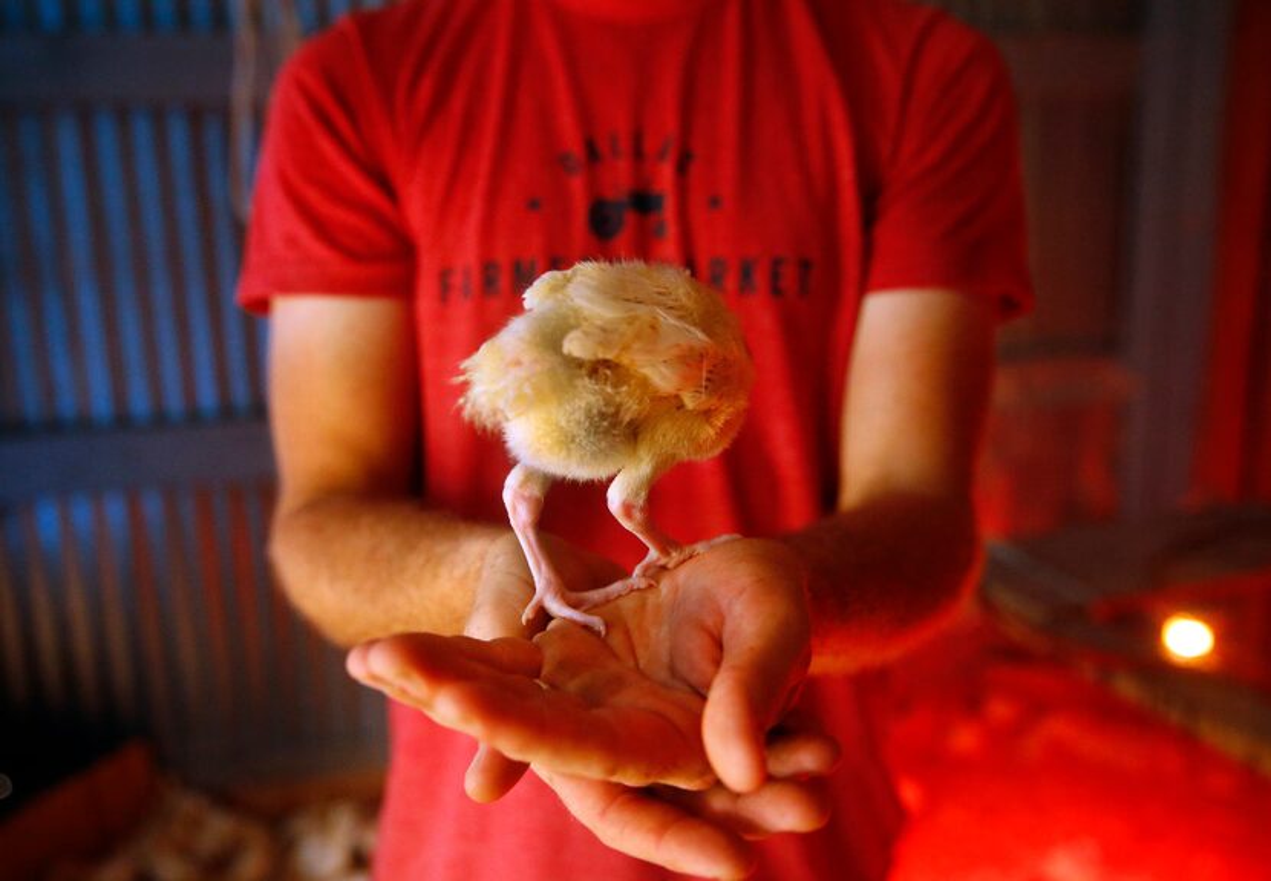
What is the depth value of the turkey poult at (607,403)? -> In camera coordinates, the turkey poult at (607,403) has a depth of 54.6 cm.
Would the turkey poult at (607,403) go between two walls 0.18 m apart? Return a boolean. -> True
